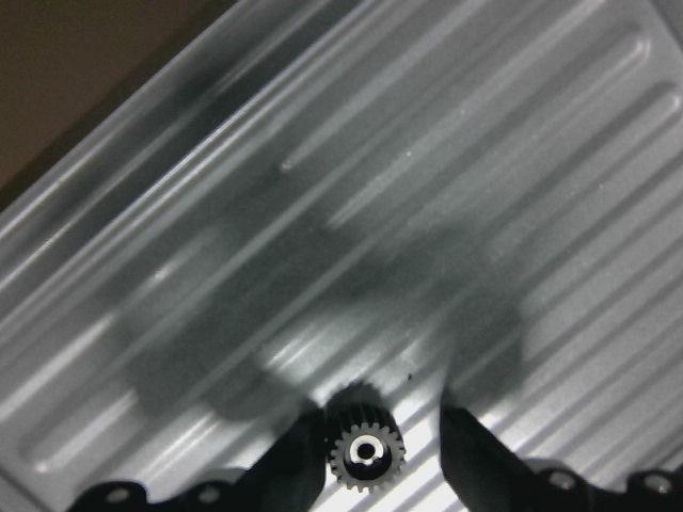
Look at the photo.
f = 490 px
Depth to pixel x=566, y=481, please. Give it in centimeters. 9.9 cm.
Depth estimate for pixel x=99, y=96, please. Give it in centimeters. 12.6 cm.
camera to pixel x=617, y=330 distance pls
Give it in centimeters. 14.5 cm.
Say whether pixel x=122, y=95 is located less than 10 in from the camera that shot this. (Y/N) Y.
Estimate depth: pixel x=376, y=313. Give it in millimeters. 138 mm.
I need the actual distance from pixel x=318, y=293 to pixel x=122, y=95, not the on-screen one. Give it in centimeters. 7.2 cm.
